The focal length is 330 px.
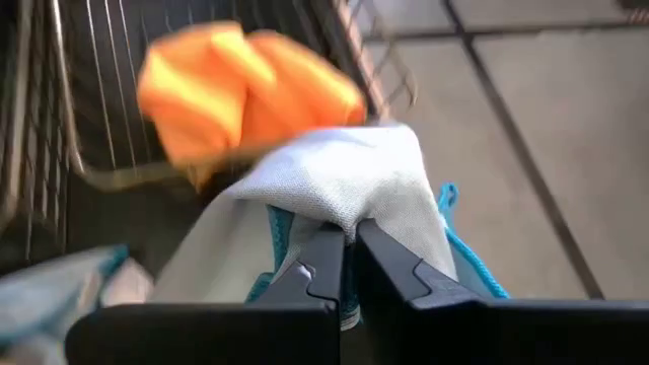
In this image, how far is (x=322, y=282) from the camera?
6.5cm

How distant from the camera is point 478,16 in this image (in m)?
1.75

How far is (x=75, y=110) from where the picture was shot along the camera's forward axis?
0.32m

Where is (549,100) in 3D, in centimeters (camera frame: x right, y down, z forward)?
(110.9, -40.5, 160.7)

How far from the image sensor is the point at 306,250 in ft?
0.26

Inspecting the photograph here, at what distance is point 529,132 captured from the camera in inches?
59.46

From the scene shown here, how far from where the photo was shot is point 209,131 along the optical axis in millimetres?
251

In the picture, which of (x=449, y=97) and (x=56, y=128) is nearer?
(x=56, y=128)

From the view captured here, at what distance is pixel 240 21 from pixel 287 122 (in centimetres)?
22.6

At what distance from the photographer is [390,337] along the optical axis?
0.226 feet

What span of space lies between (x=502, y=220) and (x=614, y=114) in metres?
0.96

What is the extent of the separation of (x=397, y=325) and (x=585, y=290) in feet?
5.27

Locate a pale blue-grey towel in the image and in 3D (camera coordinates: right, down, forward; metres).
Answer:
[335,188], at (0.004, 0.002, 0.101)

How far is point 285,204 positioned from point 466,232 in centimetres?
130.6

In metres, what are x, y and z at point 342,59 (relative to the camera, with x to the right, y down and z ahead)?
(0.022, -0.144, 0.385)

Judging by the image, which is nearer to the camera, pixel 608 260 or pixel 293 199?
pixel 293 199

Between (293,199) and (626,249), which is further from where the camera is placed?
(626,249)

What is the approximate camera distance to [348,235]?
95 mm
